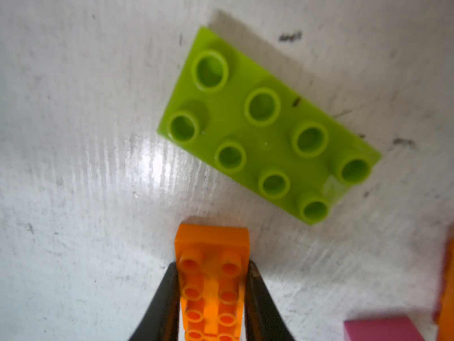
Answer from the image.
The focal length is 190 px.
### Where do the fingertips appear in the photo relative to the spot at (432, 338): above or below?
above

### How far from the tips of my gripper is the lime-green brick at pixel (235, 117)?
approximately 0.075 metres

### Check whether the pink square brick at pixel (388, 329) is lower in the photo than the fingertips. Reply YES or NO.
YES

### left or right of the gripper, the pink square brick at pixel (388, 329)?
right

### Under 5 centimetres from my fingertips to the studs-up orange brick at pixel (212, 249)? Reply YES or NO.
YES

